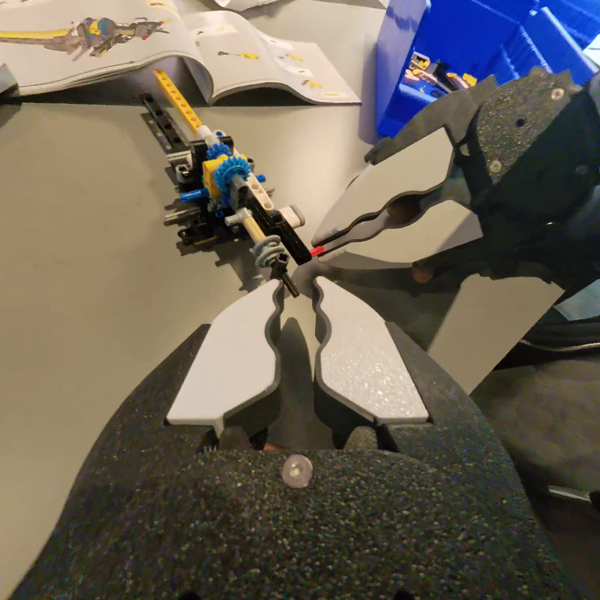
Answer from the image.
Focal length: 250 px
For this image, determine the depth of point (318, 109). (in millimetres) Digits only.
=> 286
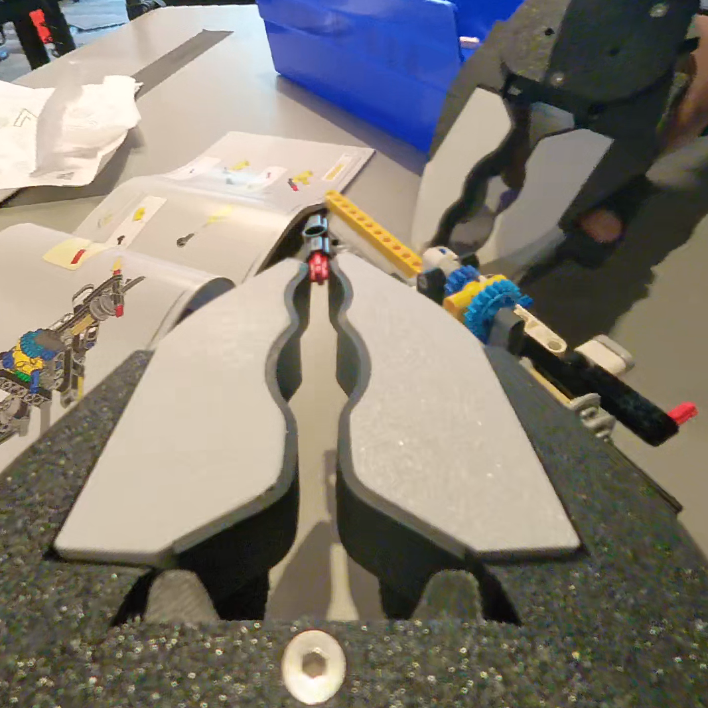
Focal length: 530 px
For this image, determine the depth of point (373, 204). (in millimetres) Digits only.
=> 332
